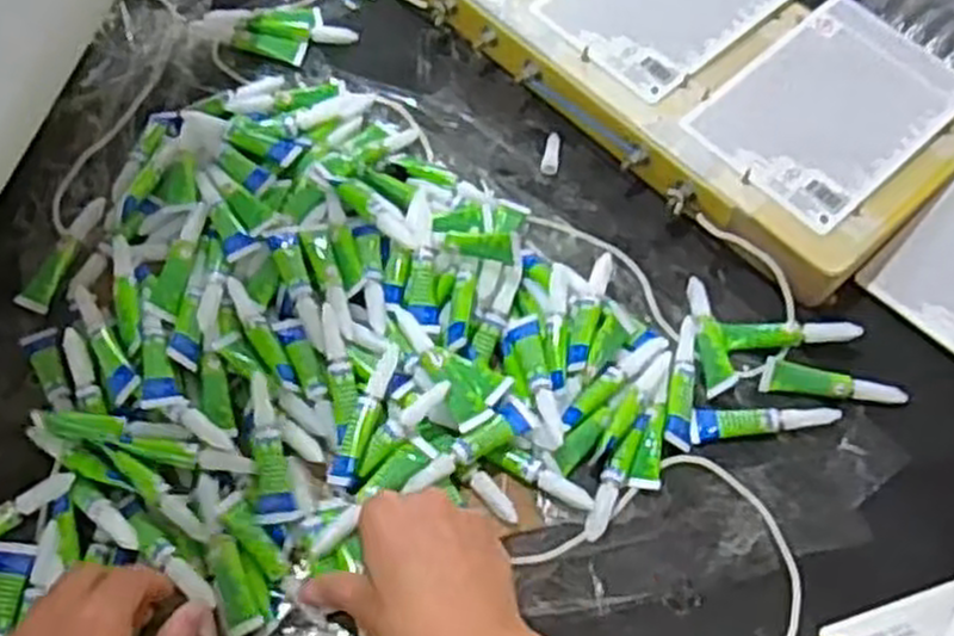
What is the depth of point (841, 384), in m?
0.541
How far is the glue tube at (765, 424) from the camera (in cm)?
53.6
